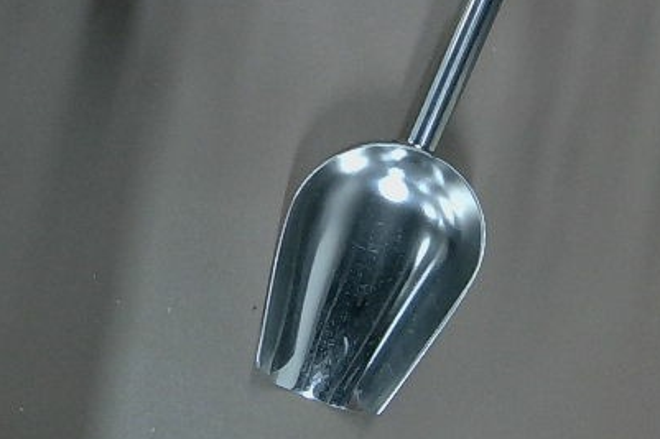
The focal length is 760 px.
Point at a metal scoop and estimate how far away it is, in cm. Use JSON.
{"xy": [379, 254], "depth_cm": 38.4}
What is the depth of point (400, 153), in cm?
36.6
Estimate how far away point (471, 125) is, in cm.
41.3
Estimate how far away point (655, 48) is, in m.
0.42
